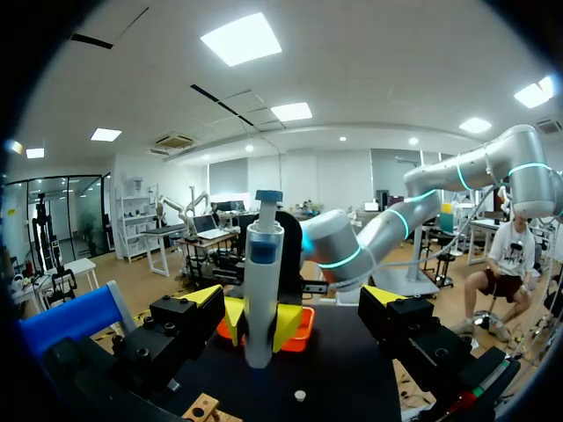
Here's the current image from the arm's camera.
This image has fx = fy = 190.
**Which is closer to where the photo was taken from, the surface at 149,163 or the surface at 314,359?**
the surface at 314,359

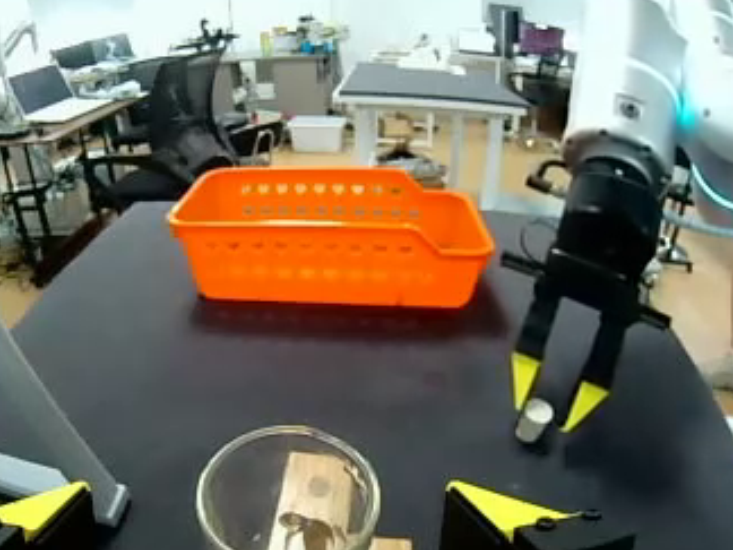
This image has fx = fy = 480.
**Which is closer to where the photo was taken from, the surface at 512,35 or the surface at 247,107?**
the surface at 247,107

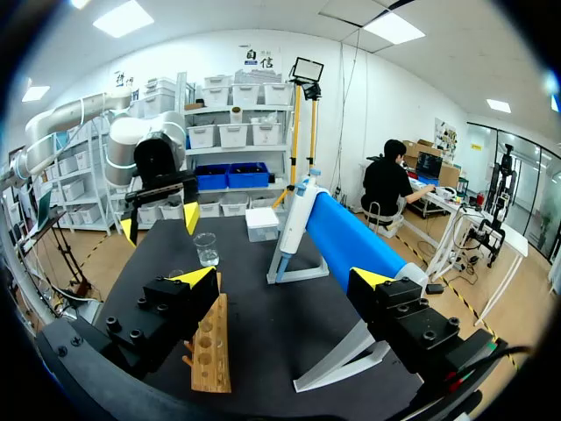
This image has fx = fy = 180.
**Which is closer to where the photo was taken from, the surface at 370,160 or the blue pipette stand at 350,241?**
the blue pipette stand at 350,241

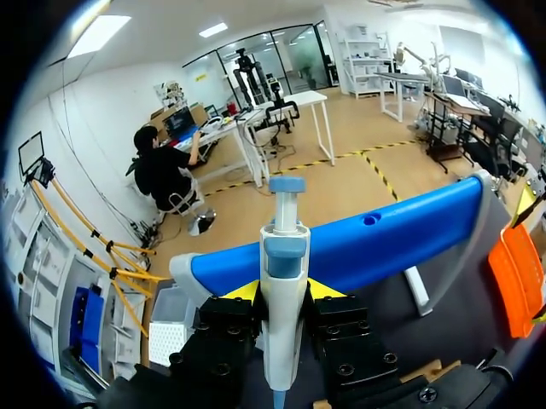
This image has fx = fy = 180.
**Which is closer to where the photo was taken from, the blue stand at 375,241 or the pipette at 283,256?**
the pipette

